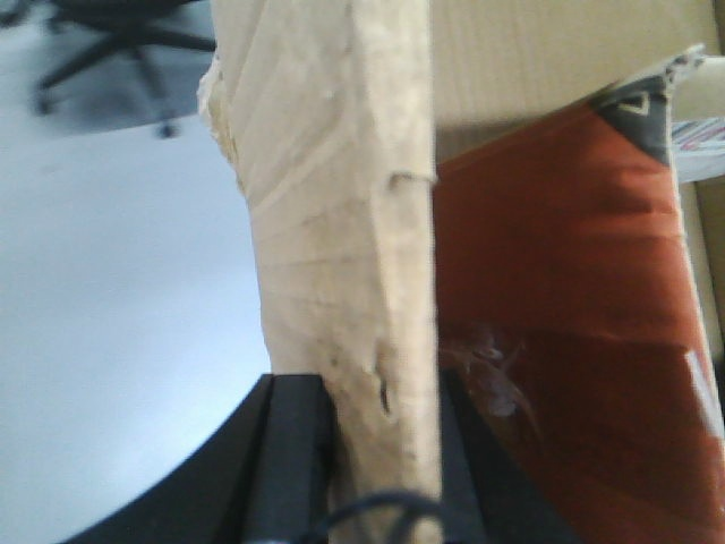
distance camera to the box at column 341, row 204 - 10 centimeters
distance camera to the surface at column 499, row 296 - 23 centimeters
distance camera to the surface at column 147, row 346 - 107 centimeters
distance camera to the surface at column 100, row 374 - 106 centimeters
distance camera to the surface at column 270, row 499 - 8 centimeters
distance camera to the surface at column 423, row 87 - 8 centimeters
